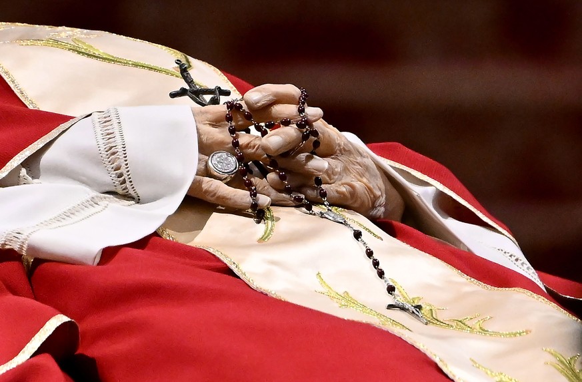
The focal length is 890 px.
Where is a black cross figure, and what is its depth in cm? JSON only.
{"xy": [197, 90], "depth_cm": 84.7}
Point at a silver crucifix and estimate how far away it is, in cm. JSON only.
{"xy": [409, 309], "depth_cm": 69.7}
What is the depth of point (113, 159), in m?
0.717
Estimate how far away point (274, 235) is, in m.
0.748
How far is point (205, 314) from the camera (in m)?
0.619
